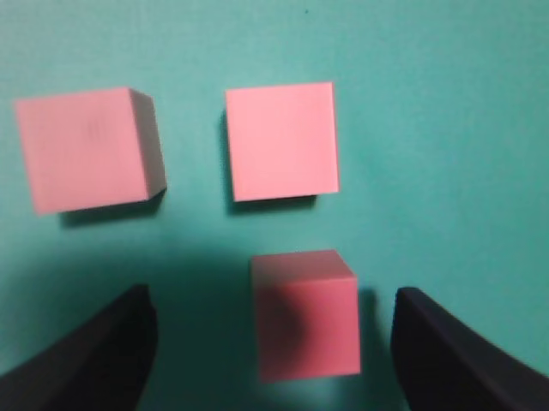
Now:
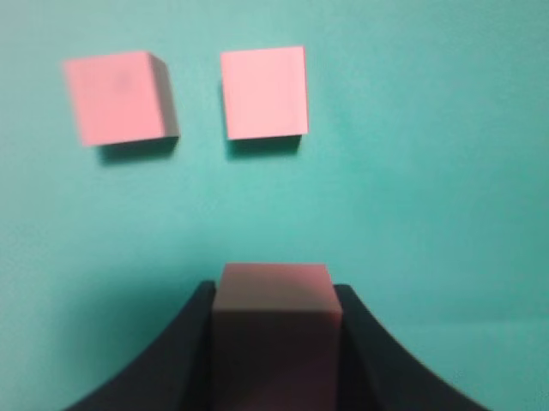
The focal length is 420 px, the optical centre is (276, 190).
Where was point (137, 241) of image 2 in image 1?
hidden
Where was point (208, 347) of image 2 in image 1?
on the gripper
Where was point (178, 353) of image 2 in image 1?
on the gripper
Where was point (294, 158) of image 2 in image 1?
[314, 221]
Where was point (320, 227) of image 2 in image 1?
hidden
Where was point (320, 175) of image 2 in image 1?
[346, 241]
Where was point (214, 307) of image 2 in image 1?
on the gripper
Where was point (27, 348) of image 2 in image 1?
out of view
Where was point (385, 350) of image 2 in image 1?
on the gripper
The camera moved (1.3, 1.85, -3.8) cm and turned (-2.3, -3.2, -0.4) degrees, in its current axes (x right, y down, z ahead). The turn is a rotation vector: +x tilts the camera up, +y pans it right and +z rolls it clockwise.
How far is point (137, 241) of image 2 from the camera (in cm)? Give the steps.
Same point in image 1: hidden, so can't triangulate
Depth by eye ≈ 18.6 cm
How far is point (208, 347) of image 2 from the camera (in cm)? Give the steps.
Same point in image 1: it moves with the camera, so can't triangulate
Depth by eye ≈ 10.0 cm
